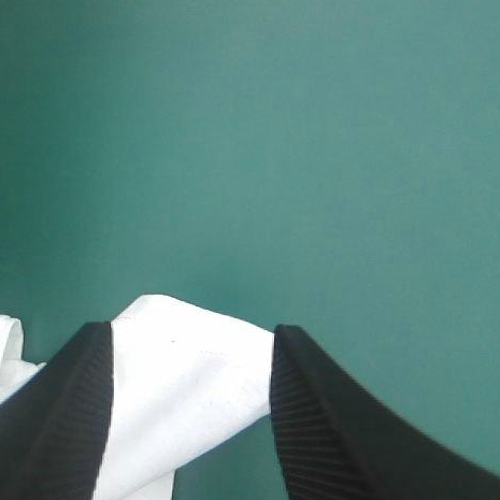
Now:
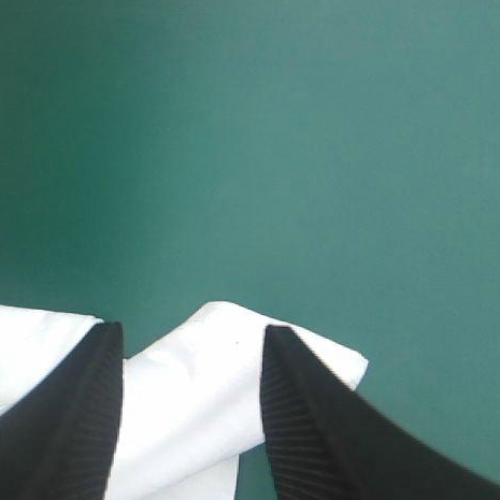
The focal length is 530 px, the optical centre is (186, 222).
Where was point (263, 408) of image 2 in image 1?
on the gripper
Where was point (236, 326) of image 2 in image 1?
[171, 324]
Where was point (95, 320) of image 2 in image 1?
[9, 320]
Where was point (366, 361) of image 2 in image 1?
hidden
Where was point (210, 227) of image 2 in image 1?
[142, 211]
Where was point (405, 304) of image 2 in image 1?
[358, 295]
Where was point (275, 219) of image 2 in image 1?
[216, 202]
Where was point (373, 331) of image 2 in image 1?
[323, 325]
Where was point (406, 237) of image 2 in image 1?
[359, 220]
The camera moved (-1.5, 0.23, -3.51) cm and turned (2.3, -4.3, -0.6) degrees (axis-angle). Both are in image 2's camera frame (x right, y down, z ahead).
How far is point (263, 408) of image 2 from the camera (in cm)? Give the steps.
Same point in image 1: it moves with the camera, so can't triangulate
Depth by eye ≈ 11.5 cm
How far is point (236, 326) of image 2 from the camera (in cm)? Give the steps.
Same point in image 1: (171, 324)
Lens distortion: small
Corrected for the turn = (171, 324) rotated by (-2.3, 4.3, 0.6) degrees = (210, 346)
Shift in x = 210 − 236 = -26 px
Pixels from centre = 210 − 186 = 24 px
Depth = (focal length × move right − pixels from centre × move ahead) ÷ shift = (530 × (-1.5) − 24 × (-3.51)) ÷ (-26) = (-795 − (-84.24)) ÷ (-26) = -710.76 ÷ (-26) = 27.3 cm
